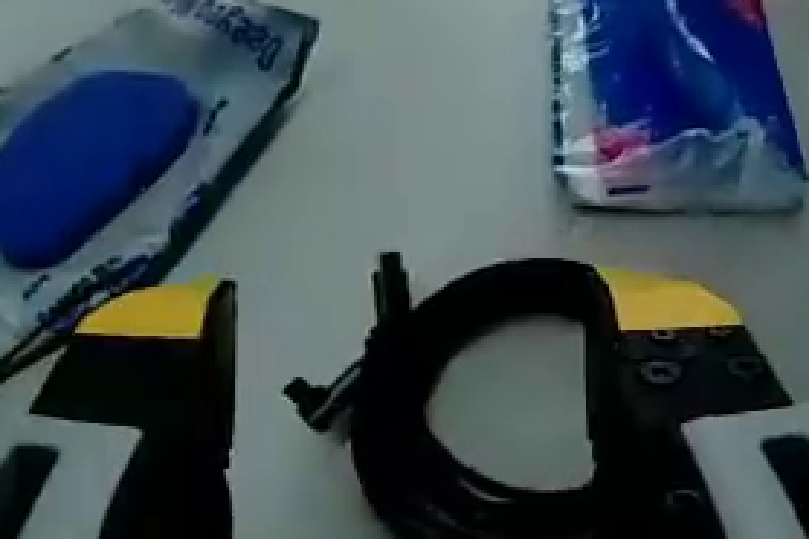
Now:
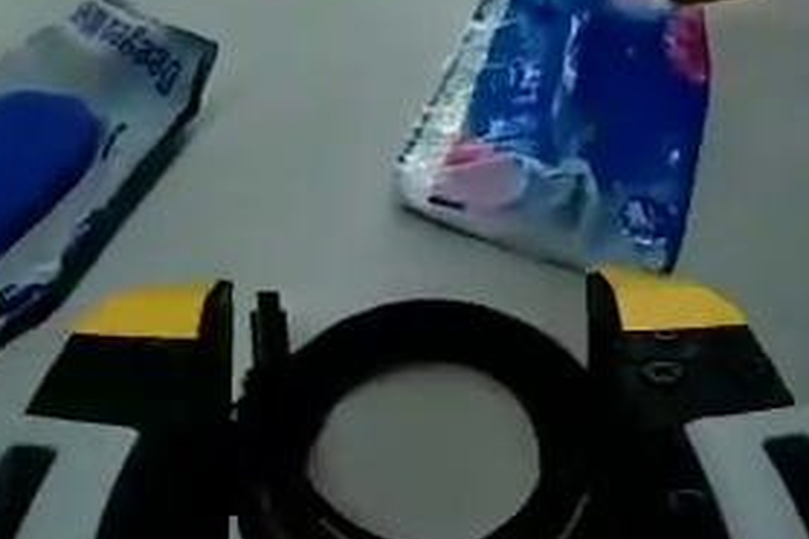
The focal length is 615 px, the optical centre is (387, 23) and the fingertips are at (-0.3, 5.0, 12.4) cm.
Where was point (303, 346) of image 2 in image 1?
[421, 303]
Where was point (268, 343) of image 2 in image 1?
[391, 299]
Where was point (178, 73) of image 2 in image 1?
[279, 50]
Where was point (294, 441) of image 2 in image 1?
[412, 396]
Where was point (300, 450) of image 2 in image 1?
[418, 403]
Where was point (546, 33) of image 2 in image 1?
[622, 6]
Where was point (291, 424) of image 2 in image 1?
[409, 380]
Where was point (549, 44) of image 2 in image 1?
[629, 17]
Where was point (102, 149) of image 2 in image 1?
[203, 125]
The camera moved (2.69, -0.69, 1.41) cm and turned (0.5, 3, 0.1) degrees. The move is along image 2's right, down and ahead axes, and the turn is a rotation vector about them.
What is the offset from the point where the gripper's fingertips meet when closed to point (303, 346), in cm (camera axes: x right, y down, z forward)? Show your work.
In image 1: (421, 303)
Lens distortion: too large to triangulate
Depth ~ 16.8 cm
Right of the camera ~ -2.6 cm
Down from the camera ~ 9.8 cm
From the fingertips = (right, down, depth) - fingertips = (-2.6, 9.8, 16.8) - (-0.3, 5.0, 12.4) = (-2.3, 4.8, 4.4) cm
If I closed now, would that point be between the fingertips? no
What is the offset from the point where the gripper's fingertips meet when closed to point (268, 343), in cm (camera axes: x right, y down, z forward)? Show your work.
In image 1: (391, 299)
Lens distortion: too large to triangulate
Depth ~ 15.8 cm
Right of the camera ~ -3.4 cm
Down from the camera ~ 9.2 cm
From the fingertips = (right, down, depth) - fingertips = (-3.4, 9.2, 15.8) - (-0.3, 5.0, 12.4) = (-3.1, 4.2, 3.4) cm
If I closed now, would that point be between the fingertips? no
